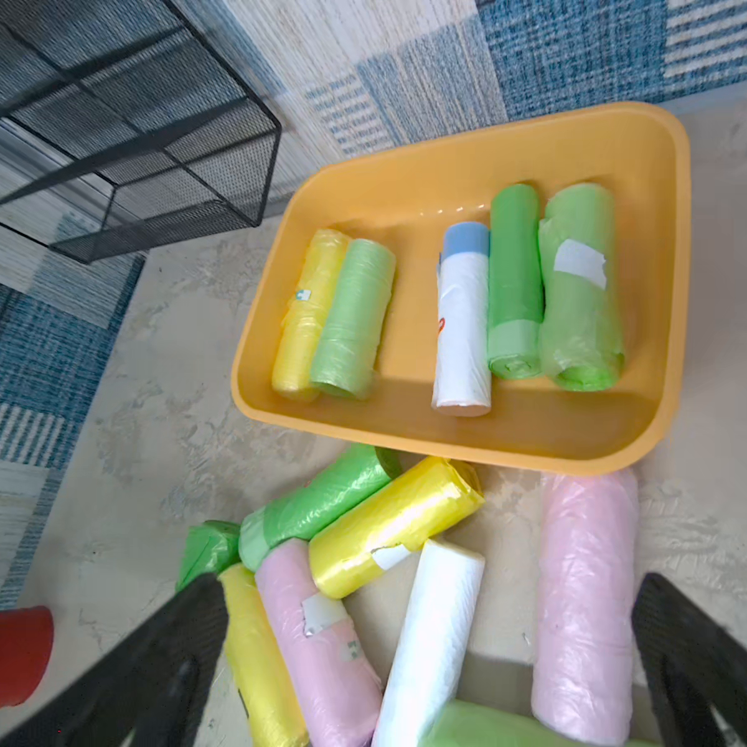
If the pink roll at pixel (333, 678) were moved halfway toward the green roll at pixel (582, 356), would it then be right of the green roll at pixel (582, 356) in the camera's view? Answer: no
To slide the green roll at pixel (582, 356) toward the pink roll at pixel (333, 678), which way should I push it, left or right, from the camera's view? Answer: left
